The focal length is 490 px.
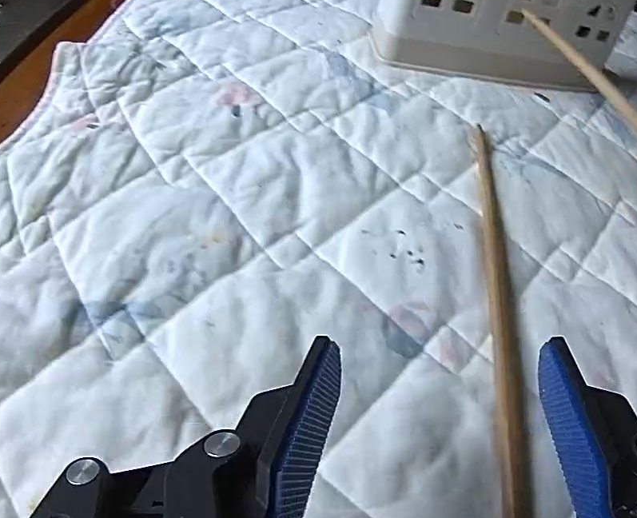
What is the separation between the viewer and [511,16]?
11.32 inches

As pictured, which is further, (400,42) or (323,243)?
(400,42)

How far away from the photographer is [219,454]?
78 mm

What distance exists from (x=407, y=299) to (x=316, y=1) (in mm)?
318

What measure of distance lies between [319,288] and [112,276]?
3.34 inches

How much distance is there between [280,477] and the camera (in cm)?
7.6

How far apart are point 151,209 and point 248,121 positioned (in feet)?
0.26

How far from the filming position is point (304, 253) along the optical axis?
204 millimetres

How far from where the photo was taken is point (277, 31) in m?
0.34

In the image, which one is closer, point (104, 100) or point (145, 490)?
point (145, 490)

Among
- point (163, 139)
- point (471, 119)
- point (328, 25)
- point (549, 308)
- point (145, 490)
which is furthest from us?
point (328, 25)

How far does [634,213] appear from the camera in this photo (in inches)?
9.51

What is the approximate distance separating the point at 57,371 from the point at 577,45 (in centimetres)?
38.0

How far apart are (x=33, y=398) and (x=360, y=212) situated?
0.519 feet

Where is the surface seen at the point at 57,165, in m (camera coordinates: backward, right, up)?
(-0.226, -0.138, 0.044)

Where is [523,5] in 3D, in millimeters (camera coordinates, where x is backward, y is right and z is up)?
(-280, 131, 172)

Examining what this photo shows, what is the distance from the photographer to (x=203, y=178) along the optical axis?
0.23 m

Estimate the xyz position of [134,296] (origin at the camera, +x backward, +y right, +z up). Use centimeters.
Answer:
(-18.3, -7.2, -1.5)

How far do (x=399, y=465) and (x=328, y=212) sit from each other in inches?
4.52

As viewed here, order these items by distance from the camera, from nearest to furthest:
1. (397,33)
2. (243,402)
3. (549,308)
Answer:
(243,402), (549,308), (397,33)

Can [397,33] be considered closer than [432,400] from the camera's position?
No

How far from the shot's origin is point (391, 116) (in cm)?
27.5

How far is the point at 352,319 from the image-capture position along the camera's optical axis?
183 mm
